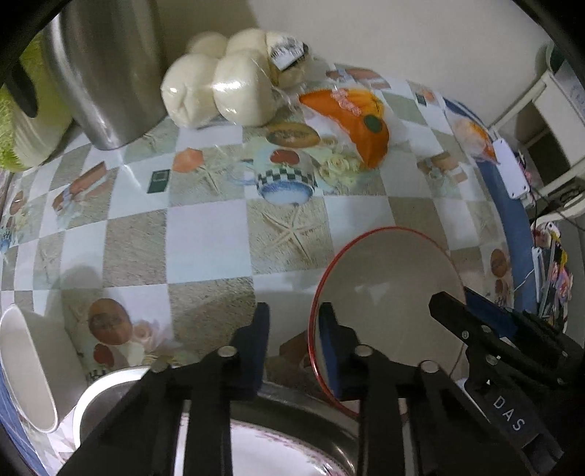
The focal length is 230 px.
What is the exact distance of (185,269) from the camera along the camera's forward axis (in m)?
0.15

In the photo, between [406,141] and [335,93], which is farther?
[406,141]

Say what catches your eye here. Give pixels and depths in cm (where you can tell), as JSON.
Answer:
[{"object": "metal basin", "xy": [109, 395]}, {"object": "flowered plate", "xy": [285, 454]}, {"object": "red-rimmed white bowl", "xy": [391, 282], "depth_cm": 14.1}, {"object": "small white bowl", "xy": [26, 366]}]

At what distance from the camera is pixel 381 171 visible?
8.13 inches

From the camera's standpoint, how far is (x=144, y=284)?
0.15 metres

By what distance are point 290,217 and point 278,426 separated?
0.482 ft

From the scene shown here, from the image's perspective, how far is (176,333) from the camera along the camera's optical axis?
14.4cm

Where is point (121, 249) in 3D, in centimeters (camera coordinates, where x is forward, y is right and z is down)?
(14.9, -14.3, -0.1)

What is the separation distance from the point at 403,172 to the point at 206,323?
0.785ft

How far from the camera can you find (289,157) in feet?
0.63

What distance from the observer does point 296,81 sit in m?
0.19

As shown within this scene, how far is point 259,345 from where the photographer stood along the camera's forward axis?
0.08 meters

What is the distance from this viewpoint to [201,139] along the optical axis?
186mm

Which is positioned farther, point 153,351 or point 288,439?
point 153,351

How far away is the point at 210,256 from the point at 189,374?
11.1 cm

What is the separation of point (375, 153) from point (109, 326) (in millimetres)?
283

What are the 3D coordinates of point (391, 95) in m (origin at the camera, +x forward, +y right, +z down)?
(0.250, 0.148, -0.232)

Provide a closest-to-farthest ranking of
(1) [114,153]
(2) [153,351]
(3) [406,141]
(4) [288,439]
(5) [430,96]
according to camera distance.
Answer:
(4) [288,439], (2) [153,351], (1) [114,153], (3) [406,141], (5) [430,96]
